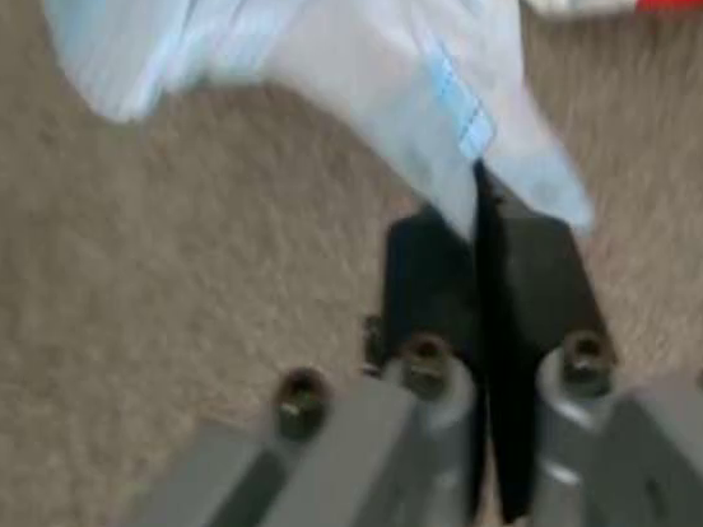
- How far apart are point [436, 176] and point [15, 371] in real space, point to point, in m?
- 0.112 m
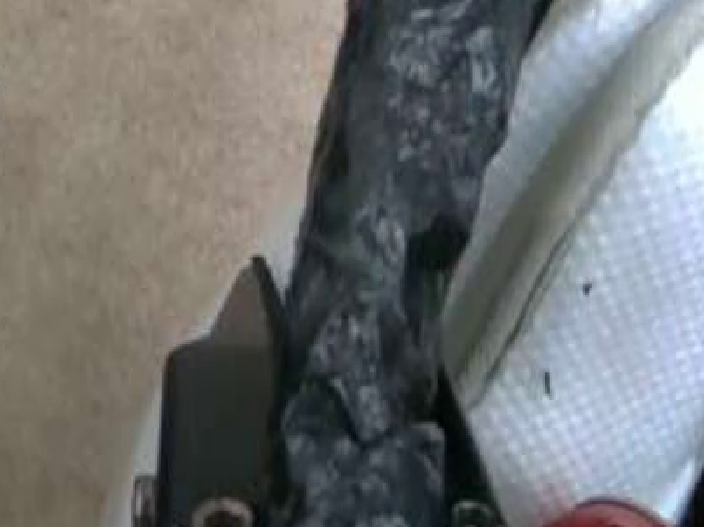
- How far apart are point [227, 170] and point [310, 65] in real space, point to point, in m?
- 0.103 m
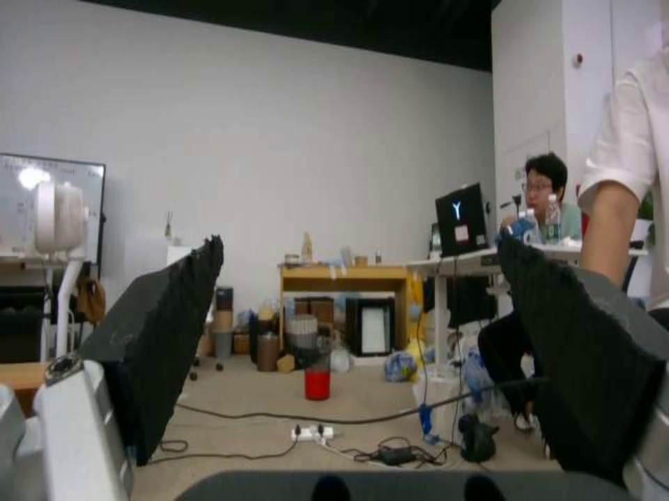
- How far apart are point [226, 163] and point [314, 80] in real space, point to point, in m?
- 1.497 m
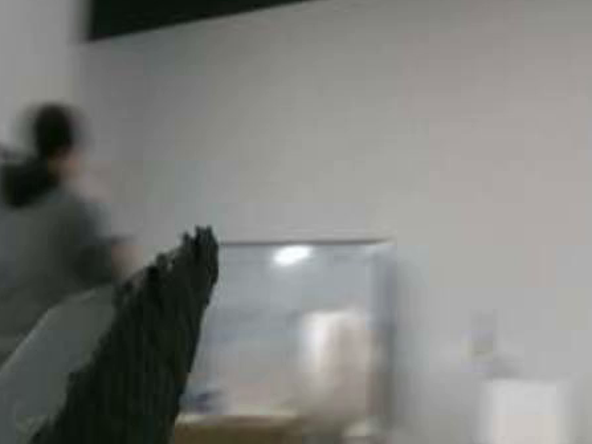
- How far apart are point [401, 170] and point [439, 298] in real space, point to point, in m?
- 0.764 m
